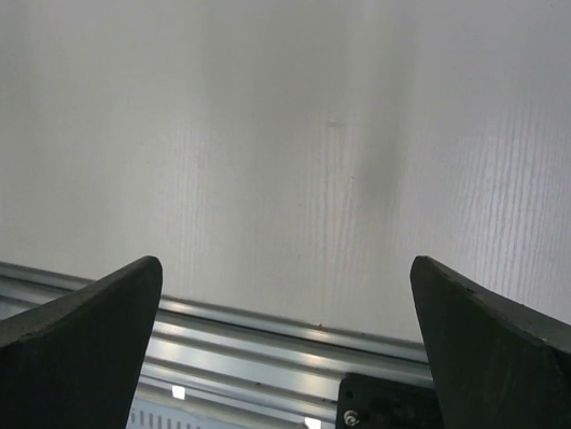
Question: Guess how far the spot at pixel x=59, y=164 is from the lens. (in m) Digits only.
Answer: 0.420

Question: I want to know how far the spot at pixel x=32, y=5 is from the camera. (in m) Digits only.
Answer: 0.398

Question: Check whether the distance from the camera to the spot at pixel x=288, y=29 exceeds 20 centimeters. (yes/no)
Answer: Yes.

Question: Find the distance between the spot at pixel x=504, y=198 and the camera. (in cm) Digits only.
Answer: 30.7

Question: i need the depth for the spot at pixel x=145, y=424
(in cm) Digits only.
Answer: 44.4

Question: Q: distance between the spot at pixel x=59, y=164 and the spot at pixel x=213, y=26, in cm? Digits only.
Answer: 20.9

